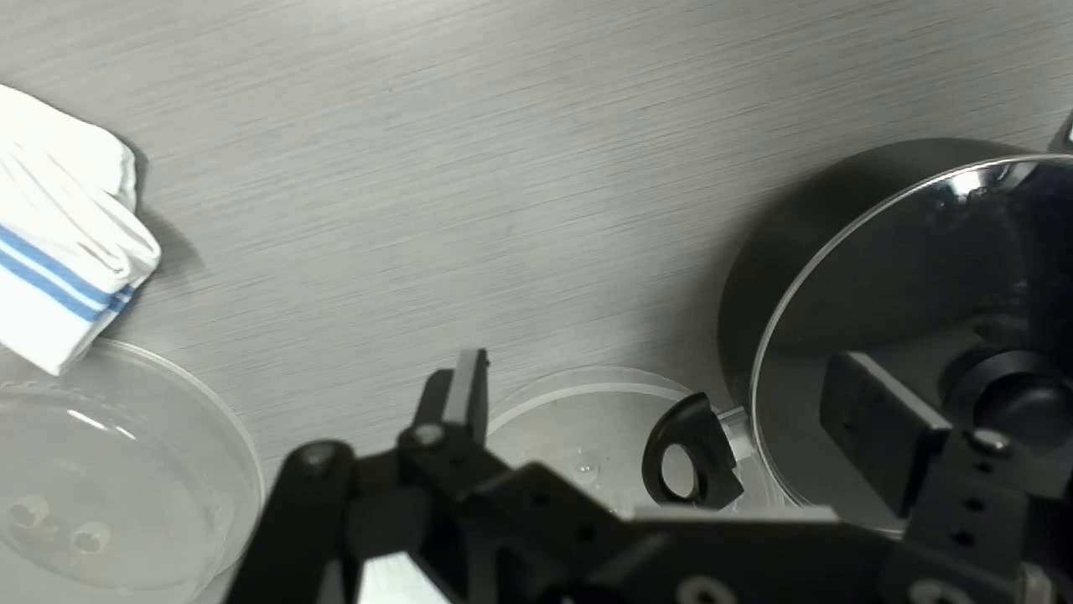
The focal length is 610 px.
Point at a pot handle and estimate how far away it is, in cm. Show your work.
Location: (687, 429)
Edges: (642, 474), (729, 443)
Span in pixels = sqrt((729 - 642)**2 + (474 - 443)**2) = 92 px
True span ~ 5.6 cm
Depth = focal length * true span / span in pixels = 610 * 5.6 / 92 = 37.1 cm
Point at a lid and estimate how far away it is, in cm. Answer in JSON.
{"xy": [933, 290], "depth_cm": 33.1}
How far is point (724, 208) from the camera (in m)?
0.418
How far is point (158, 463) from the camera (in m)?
0.466
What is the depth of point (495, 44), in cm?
37.8
